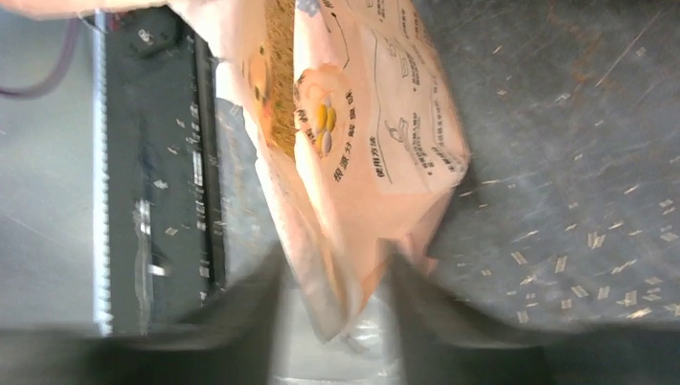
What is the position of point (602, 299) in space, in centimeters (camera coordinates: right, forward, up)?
(16.8, 26.0, -6.8)

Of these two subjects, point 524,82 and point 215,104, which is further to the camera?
point 215,104

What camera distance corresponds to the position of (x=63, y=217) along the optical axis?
17.08 inches

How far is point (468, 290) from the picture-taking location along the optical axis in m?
0.289

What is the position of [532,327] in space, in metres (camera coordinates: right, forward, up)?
(0.128, 0.271, -0.090)

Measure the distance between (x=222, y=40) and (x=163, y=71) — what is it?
0.332 metres

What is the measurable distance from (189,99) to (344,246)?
1.096 feet

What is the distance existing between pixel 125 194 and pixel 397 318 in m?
0.380

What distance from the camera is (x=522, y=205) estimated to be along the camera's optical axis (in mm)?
286

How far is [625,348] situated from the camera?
0.033 metres

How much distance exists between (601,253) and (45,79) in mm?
586

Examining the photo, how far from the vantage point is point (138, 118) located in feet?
1.377

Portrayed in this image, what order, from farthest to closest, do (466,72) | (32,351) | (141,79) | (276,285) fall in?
(141,79) → (466,72) → (276,285) → (32,351)

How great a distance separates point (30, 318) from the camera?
427 millimetres

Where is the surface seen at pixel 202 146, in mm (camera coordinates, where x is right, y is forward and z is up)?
(-130, 392, 44)

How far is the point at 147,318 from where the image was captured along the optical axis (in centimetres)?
37.4

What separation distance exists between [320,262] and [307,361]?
231 mm

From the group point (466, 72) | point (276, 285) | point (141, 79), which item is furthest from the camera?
point (141, 79)

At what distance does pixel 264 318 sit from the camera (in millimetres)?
93

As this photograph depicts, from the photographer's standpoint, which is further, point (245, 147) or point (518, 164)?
point (245, 147)

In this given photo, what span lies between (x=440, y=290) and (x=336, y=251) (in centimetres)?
3.5

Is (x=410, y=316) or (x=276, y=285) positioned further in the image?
(x=276, y=285)

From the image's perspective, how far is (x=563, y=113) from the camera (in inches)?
11.31
